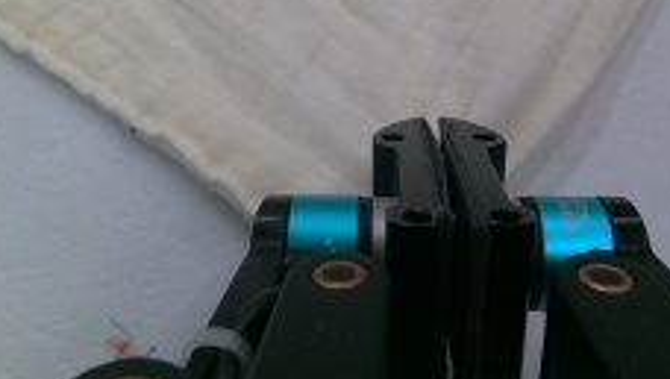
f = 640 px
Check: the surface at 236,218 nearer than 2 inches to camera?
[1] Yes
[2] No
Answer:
[2] No
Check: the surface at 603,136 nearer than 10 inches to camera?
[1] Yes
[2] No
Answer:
[1] Yes
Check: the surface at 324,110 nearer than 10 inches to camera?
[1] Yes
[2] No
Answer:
[1] Yes
